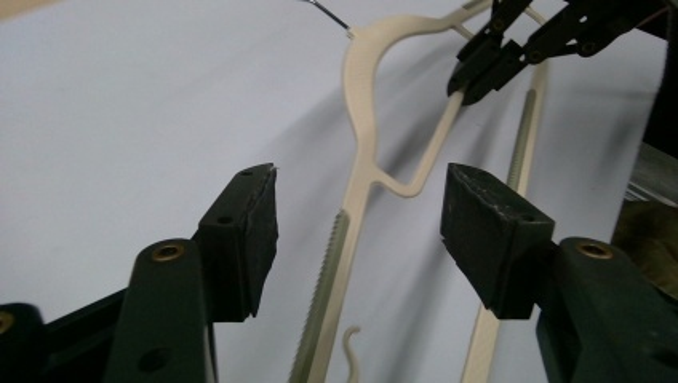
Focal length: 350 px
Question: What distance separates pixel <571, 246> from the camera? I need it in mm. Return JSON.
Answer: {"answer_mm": 71}

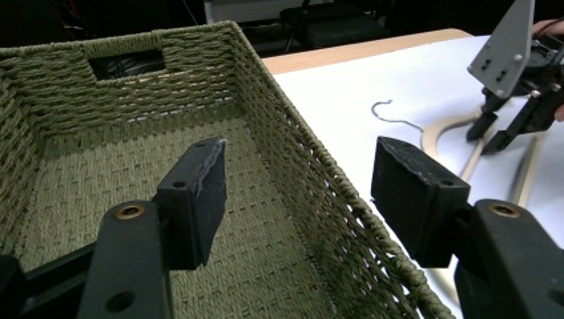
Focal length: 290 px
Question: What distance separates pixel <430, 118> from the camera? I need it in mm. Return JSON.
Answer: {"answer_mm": 421}

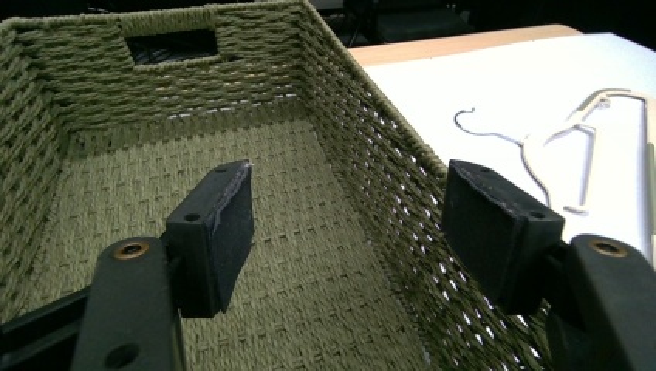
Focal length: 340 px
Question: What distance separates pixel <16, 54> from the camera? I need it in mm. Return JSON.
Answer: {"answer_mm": 270}

